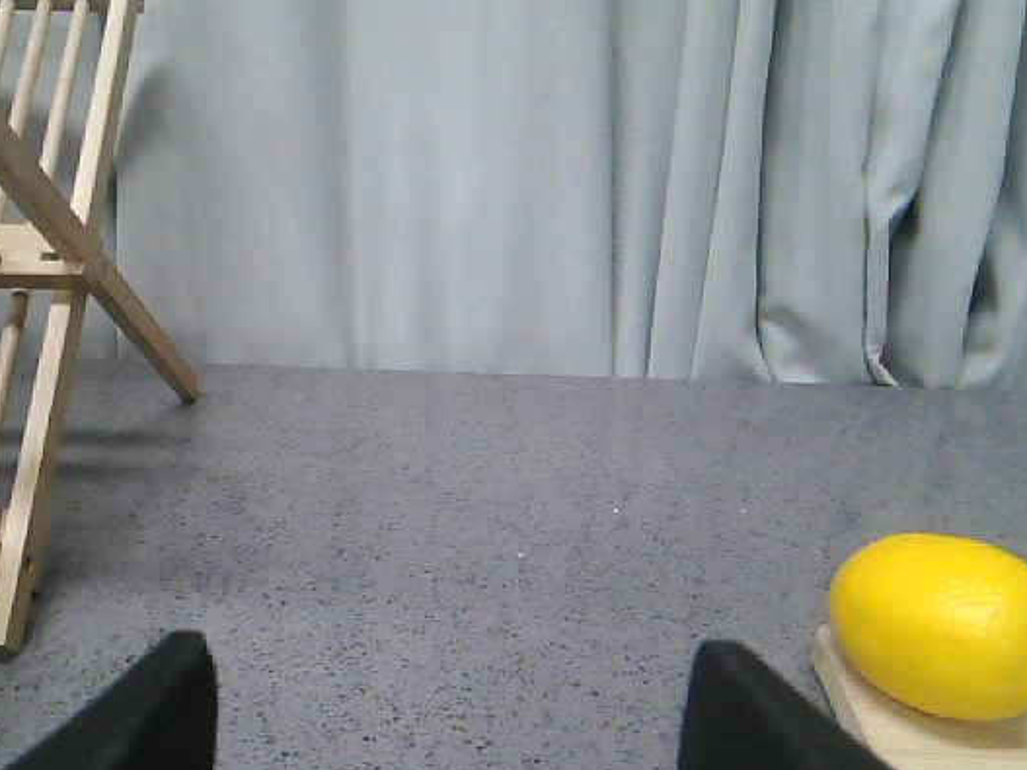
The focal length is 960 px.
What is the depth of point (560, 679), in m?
0.413
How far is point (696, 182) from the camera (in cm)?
65.4
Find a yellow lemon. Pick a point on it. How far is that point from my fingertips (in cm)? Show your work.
Where the fingertips would meet: pixel (453, 702), depth ≈ 11.6 cm
Yellow lemon: pixel (951, 624), depth ≈ 33.8 cm
Forward = object depth - fingertip depth = 33.8 - 11.6 = 22.2 cm
Right of the fingertips ≈ 17.3 cm
Down from the fingertips ≈ 3.5 cm
Total distance = √(forward² + right² + down²) = √(22.2² + 17.3² + 3.5²) = 28.4 cm
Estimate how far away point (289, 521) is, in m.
0.527
